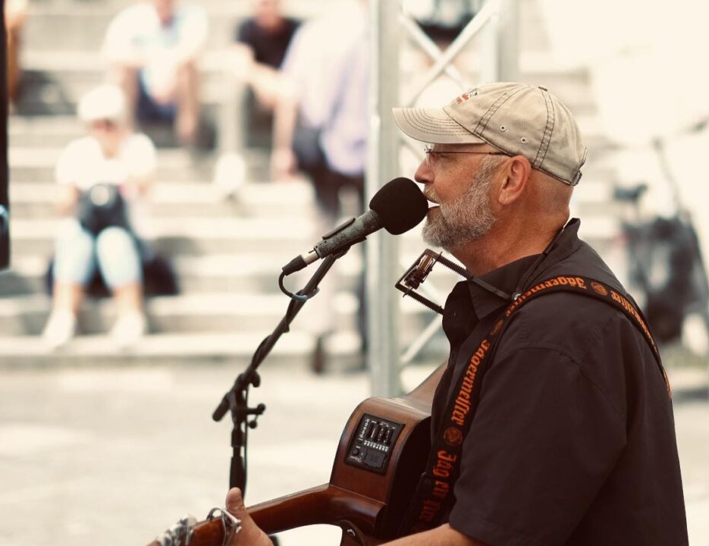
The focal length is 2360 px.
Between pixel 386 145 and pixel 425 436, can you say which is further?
pixel 386 145

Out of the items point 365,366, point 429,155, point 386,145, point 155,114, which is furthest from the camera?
point 155,114

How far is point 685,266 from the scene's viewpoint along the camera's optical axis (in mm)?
15793

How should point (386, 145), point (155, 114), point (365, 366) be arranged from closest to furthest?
point (386, 145) < point (365, 366) < point (155, 114)

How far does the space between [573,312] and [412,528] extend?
0.68m

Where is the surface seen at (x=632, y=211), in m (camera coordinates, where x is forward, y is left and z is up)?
(16.39, -1.93, 0.42)

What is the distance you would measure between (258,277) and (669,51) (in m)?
3.68

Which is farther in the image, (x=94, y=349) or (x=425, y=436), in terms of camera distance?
(x=94, y=349)

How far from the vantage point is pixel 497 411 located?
3747 mm

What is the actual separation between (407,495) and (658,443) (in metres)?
0.87

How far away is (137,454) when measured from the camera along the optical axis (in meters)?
12.2

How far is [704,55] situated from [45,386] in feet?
19.4

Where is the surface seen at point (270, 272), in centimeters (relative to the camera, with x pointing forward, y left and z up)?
(1775, 63, 0)

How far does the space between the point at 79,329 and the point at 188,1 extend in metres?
4.93

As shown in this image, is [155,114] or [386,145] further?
[155,114]

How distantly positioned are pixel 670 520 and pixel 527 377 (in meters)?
0.43

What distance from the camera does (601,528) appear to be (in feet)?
12.7

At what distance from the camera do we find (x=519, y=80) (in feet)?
25.7

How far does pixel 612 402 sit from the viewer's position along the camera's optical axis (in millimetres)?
3760

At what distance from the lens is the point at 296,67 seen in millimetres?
17072

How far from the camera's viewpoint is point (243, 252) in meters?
18.2

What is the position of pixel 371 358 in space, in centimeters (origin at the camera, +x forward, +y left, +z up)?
(808, -6, -29)

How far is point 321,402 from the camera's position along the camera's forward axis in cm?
1439
